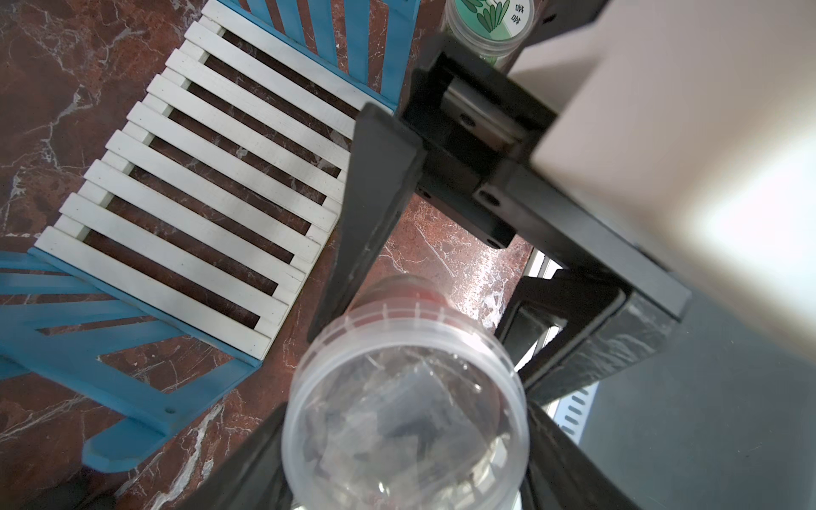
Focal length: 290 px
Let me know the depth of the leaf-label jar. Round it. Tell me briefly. 0.26 metres or so.
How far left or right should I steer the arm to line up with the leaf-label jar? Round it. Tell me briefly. For the leaf-label jar: 0.07 metres right.
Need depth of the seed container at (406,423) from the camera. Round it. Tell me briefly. Roughly 0.08 metres.
